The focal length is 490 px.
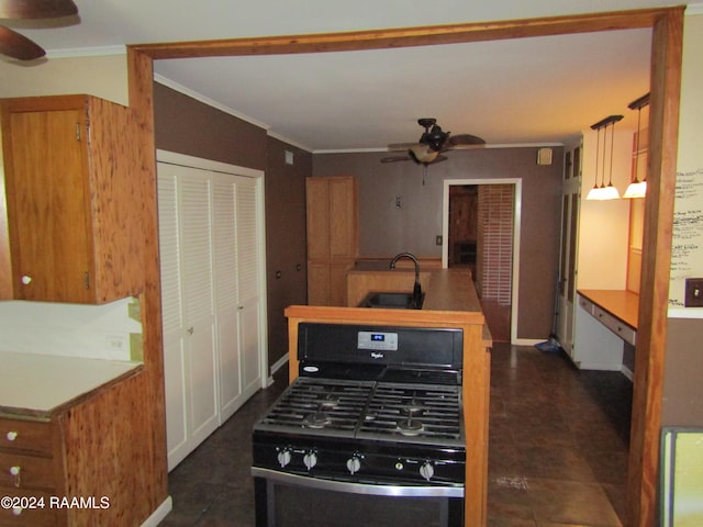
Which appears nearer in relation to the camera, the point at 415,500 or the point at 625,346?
the point at 415,500

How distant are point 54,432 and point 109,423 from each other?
11.5 inches

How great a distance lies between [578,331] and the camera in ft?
16.8

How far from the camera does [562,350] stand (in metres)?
5.69

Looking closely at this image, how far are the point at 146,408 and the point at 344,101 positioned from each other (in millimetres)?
2470

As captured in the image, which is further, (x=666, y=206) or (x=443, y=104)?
(x=443, y=104)

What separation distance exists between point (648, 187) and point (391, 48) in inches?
53.3

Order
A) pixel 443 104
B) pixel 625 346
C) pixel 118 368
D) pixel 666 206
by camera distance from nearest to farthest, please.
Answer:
pixel 666 206, pixel 118 368, pixel 443 104, pixel 625 346

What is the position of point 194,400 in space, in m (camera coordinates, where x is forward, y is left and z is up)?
(3.42, 1.10, -0.96)

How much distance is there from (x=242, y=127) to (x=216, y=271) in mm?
1255

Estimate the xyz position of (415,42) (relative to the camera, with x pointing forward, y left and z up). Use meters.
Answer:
(2.16, -0.29, 0.98)

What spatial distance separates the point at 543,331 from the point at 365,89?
412 cm

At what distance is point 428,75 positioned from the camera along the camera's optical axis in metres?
2.91

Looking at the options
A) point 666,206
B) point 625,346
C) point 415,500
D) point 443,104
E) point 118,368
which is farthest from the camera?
point 625,346

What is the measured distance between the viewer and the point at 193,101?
3301 mm

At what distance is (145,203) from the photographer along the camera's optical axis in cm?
249

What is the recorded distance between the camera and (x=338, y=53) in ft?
8.24

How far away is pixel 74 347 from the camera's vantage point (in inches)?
102

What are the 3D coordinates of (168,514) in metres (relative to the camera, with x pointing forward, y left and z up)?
(2.72, 1.02, -1.41)

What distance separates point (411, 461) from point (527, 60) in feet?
7.14

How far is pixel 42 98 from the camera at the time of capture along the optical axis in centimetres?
214

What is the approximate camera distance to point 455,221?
36.2 feet
